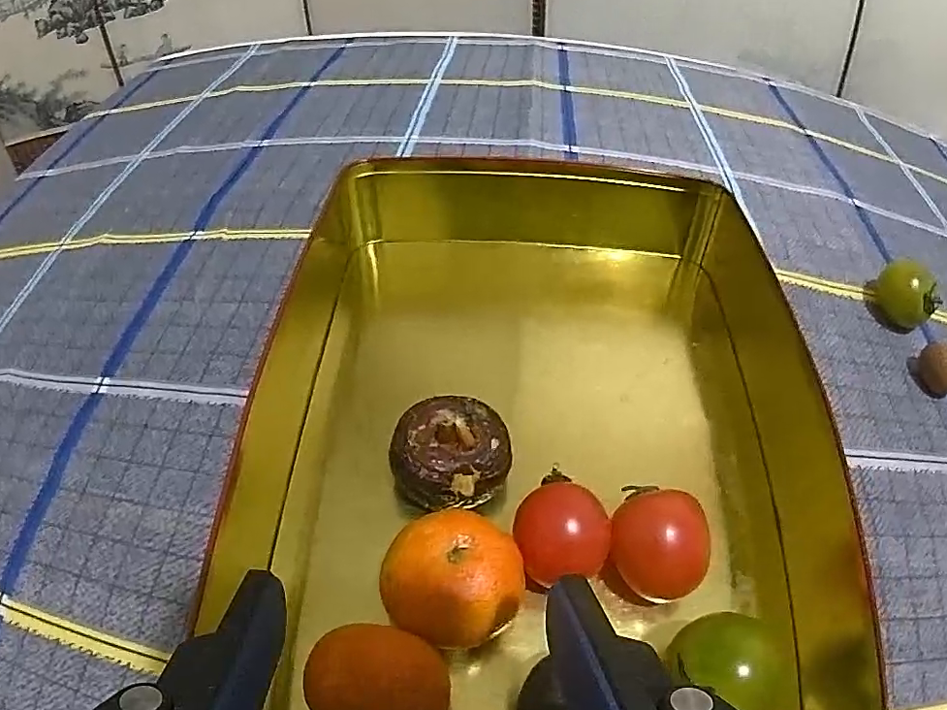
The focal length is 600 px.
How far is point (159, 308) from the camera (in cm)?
27.2
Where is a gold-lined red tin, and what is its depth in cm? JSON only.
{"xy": [508, 209], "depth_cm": 25.8}
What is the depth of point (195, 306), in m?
0.270
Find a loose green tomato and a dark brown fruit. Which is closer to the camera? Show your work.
Loose green tomato: pixel (905, 292), depth ~ 21.7 cm
Dark brown fruit: pixel (452, 452), depth ~ 18.5 cm
Depths: 18.5 < 21.7
Closer: dark brown fruit
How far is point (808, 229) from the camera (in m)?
0.284
